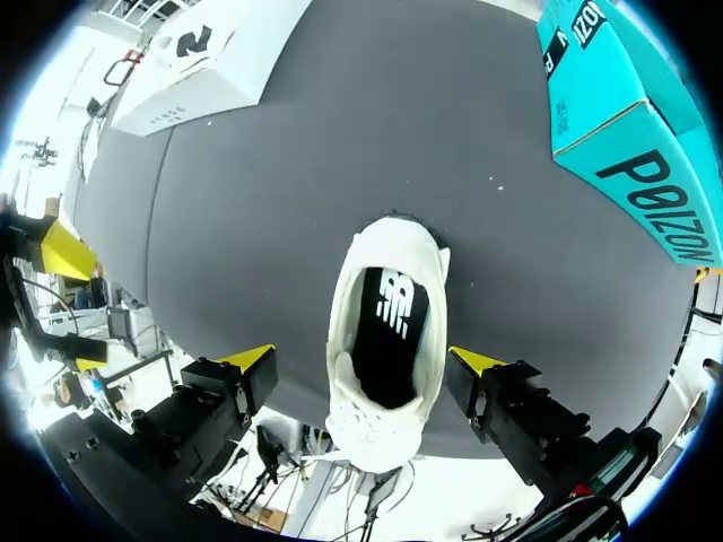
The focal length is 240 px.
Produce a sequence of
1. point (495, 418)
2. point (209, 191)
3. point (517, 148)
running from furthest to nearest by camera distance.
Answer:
1. point (209, 191)
2. point (517, 148)
3. point (495, 418)

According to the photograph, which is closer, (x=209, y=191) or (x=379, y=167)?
(x=379, y=167)

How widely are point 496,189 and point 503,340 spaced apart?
15.8 cm

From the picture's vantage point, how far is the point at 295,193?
0.799ft

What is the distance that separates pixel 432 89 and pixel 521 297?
243mm

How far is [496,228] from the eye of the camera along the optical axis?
208 mm

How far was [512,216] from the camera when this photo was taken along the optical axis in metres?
0.204

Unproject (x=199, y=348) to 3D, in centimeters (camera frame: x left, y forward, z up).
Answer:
(26.4, 30.2, -13.2)

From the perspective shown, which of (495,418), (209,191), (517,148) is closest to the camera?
(495,418)

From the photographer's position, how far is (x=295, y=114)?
0.234 metres

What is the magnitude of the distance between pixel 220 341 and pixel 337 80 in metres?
0.378

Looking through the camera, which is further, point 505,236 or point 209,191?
point 209,191

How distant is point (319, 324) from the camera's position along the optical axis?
0.254 m

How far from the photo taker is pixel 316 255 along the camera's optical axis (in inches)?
9.68

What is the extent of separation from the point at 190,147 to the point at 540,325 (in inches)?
21.29

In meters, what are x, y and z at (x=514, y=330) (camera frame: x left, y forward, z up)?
(-0.162, 0.214, -0.069)

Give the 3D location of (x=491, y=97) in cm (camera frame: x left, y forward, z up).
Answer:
(-14.4, 19.0, 18.9)

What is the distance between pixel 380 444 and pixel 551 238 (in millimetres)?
278

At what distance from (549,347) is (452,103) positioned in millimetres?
297

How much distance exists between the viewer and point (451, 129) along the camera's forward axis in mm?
205

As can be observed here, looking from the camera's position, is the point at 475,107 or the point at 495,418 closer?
the point at 495,418

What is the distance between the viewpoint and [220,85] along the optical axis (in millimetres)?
181

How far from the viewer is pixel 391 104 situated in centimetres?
21.3
